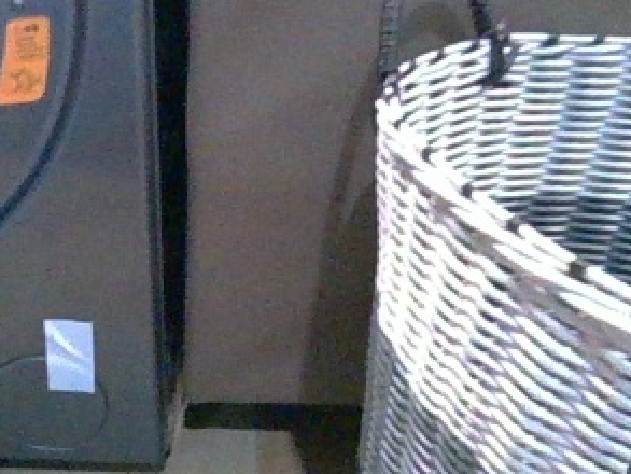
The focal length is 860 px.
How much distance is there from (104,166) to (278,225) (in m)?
0.146

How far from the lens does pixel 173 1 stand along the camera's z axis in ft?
2.038

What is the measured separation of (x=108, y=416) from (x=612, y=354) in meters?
0.507

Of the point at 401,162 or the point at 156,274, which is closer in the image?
the point at 401,162

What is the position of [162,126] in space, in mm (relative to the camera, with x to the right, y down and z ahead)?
(-121, -87, 672)

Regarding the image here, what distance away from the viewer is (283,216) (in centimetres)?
68.6

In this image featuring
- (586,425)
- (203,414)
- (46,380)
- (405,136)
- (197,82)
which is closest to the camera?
(586,425)

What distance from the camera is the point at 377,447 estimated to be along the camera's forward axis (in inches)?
20.74

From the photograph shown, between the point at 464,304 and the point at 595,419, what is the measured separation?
7.6 cm

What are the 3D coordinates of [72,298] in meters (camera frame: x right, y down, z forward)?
(-0.200, 0.050, 0.687)

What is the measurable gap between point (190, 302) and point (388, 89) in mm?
294

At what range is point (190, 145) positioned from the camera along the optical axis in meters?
0.655

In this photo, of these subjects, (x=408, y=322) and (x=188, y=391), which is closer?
(x=408, y=322)

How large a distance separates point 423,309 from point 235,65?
26.4 cm

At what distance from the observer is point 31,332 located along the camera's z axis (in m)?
0.703

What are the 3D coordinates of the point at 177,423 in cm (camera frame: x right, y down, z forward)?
(-13.5, 18.2, 82.4)

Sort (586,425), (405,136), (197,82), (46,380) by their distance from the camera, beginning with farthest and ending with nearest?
(46,380) > (197,82) > (405,136) > (586,425)

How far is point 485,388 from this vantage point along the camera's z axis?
42.2 cm

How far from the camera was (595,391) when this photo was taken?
37.4cm

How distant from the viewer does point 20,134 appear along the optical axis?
2.050 ft

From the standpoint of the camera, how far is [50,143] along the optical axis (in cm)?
63.1

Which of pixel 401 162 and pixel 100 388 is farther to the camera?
pixel 100 388

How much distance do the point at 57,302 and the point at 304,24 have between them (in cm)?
29.7
